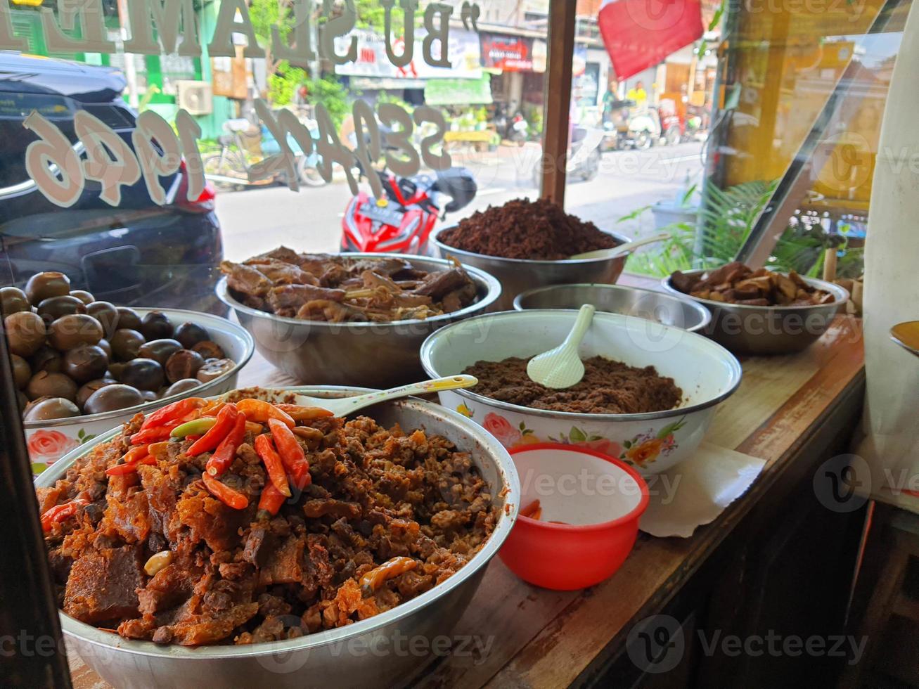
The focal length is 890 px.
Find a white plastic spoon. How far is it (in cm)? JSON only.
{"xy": [385, 396], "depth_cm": 78.5}
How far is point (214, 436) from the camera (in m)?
0.63
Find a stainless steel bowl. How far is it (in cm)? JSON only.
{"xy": [355, 339], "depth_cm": 96.4}
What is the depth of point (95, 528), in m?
0.64
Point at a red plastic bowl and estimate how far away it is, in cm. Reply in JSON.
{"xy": [583, 512], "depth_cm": 81.7}
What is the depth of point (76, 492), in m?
0.67
